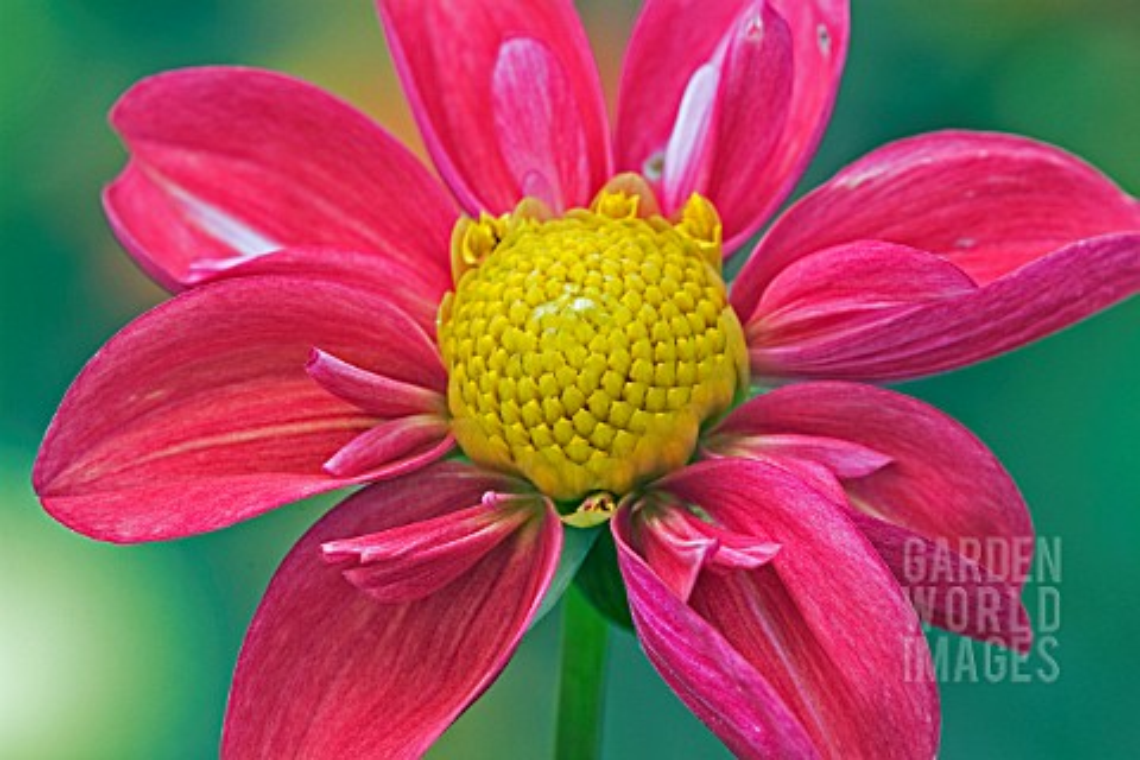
### teleop here, will the disc floret @ 590,340 fit between the pads at 0.8 cm open?
nope

### Let's figure out how wide the dark pink petal @ 219,407 is. (Unit: cm)
about 1.4 cm

### Kindly provide the distance between the dark pink petal @ 219,407 and the disc floret @ 590,340. (Unit: cm)
about 2.4 cm

